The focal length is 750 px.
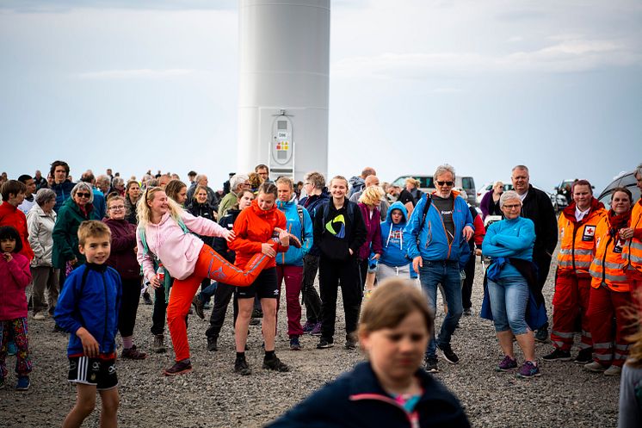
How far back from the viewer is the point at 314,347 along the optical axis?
9.42 meters

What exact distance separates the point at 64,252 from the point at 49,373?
1.82m

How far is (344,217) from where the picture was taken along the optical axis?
9.05 metres

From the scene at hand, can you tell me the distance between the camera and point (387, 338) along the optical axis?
2.37 m

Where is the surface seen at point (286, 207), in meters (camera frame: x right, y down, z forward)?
(-0.44, -0.09, 9.48)

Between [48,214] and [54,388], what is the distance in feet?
14.0

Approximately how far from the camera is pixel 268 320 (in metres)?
7.91

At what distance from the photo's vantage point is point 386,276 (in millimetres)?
9852

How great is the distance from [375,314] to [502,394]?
5.24m

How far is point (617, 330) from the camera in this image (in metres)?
8.11

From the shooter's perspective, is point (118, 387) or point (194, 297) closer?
point (118, 387)

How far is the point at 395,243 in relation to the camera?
9820 millimetres

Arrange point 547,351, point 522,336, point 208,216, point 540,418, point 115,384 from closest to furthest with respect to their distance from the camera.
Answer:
point 115,384 < point 540,418 < point 522,336 < point 547,351 < point 208,216

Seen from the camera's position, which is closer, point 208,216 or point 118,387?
point 118,387

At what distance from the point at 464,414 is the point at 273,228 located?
5.66 metres

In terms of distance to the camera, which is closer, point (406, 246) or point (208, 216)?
point (406, 246)

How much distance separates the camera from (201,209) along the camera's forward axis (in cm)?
1173

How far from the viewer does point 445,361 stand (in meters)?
8.69

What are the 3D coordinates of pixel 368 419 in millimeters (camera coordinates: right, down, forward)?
(147, 633, 2293)

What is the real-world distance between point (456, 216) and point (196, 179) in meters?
10.6

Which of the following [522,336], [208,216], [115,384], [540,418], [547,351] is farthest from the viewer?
[208,216]

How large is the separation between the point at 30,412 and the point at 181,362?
66.0 inches

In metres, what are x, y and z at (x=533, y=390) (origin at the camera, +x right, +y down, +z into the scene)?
(2.10, 1.75, 7.38)
